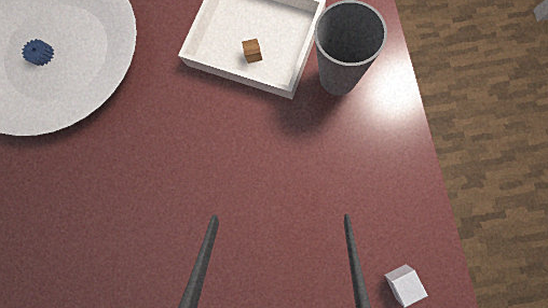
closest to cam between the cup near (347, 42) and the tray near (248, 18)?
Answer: cup
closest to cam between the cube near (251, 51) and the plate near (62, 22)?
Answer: cube
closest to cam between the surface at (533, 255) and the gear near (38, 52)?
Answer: gear near (38, 52)
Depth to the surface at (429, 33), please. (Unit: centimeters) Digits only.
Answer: 129
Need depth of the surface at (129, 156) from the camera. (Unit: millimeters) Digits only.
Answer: 387
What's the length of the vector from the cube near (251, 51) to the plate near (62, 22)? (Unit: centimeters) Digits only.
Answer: 30
